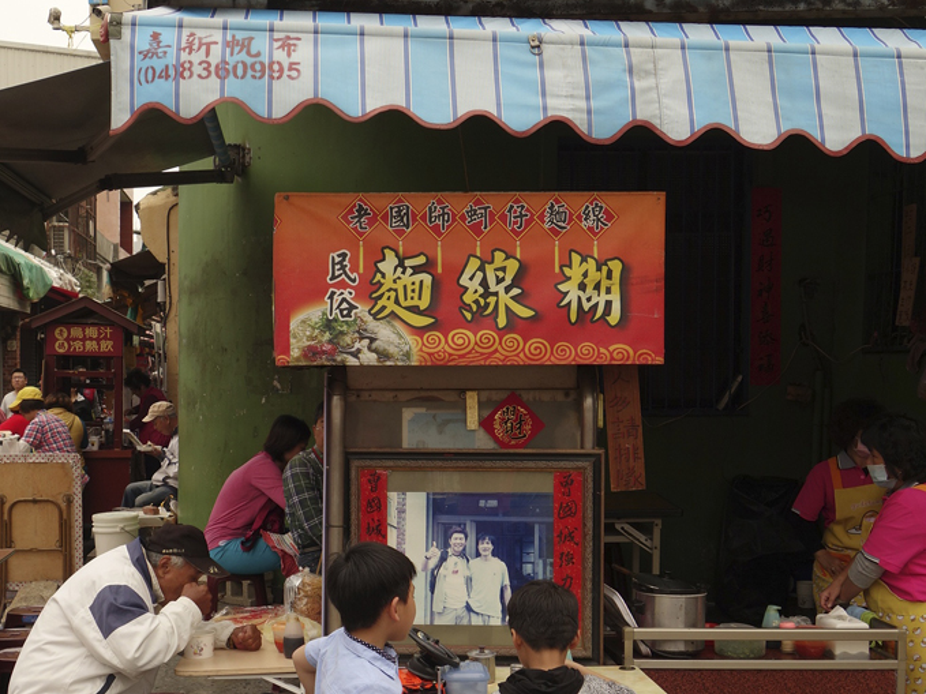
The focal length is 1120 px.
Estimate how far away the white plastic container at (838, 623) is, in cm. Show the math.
Edge pixels: (816, 627), (869, 627)
Actual size ~ 21.5 cm
Size in the image = 869 - 816 = 53 px
Depth = focal length * actual size / size in the image = 1120 * 21.5 / 53 = 454.3 cm
